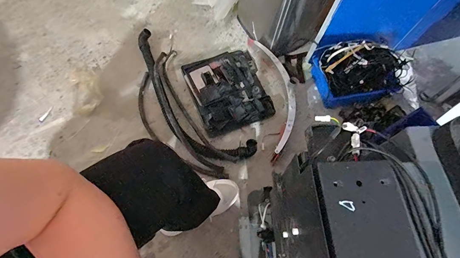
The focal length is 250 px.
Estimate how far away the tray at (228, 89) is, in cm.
98.4
